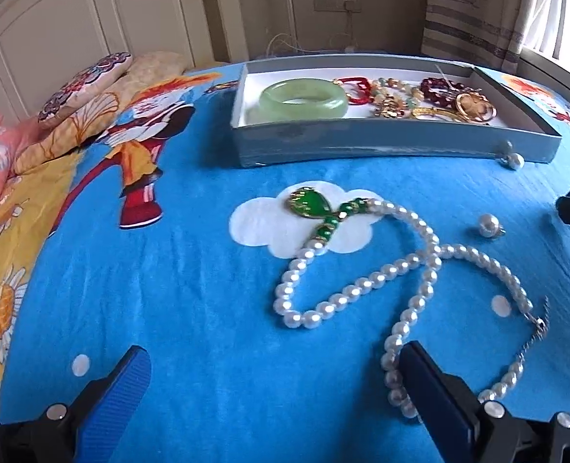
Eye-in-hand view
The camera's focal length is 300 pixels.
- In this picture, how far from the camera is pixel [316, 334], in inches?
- Estimated at 4.8 in.
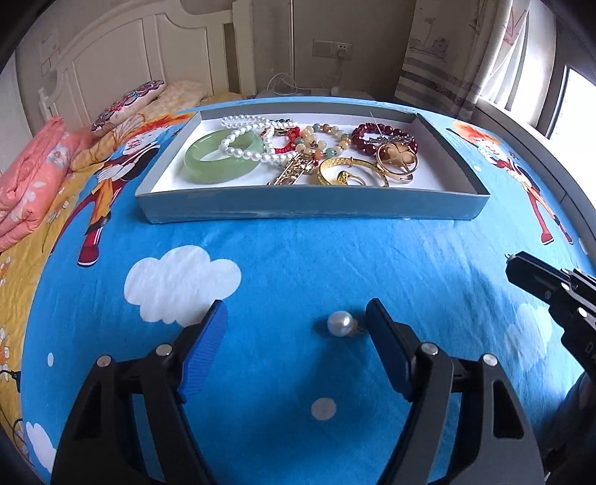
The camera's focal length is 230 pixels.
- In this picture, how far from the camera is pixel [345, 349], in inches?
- Estimated at 4.4 in.
